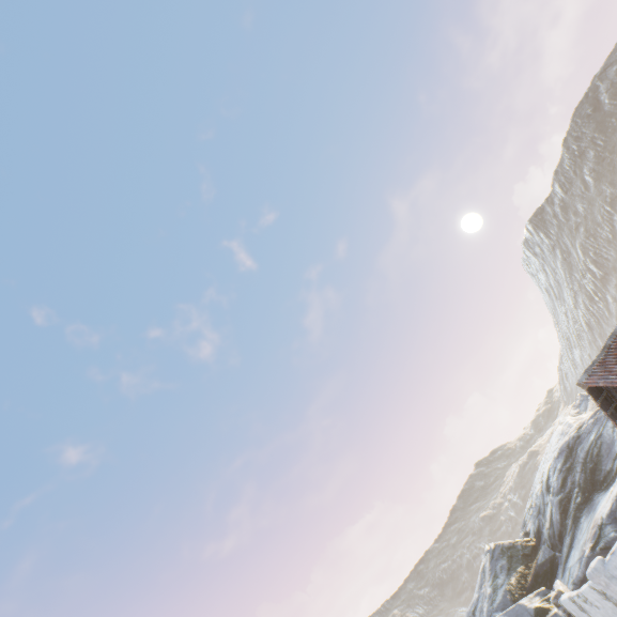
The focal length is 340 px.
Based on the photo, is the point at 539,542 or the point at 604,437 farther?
the point at 539,542

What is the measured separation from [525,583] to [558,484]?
6.85 m

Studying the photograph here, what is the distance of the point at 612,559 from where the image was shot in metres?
11.8

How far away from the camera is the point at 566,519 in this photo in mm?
23313

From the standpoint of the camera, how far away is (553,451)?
28.3 m

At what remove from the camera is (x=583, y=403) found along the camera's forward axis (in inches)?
1125

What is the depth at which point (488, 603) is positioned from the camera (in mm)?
22650

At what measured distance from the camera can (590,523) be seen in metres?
20.1

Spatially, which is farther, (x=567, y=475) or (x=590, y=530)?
(x=567, y=475)

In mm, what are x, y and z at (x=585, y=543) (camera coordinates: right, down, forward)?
(15211, 13005, 19377)

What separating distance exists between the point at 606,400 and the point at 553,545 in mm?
18285

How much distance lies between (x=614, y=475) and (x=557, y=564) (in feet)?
22.4

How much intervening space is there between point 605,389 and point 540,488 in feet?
68.4

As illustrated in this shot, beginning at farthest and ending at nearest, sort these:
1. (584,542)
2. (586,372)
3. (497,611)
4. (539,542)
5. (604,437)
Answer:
(539,542), (604,437), (497,611), (584,542), (586,372)

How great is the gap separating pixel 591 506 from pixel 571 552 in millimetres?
3076

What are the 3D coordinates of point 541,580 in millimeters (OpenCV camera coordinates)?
(14940, 17532, 22531)

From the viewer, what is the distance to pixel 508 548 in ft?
84.4

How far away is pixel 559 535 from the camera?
23.4 meters

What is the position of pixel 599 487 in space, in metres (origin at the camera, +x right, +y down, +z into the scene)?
(18.57, 11.48, 22.56)

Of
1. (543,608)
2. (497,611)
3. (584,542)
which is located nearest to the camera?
(543,608)

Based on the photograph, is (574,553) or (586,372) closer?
(586,372)

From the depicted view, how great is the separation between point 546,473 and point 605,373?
808 inches

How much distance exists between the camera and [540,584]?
22.4 m
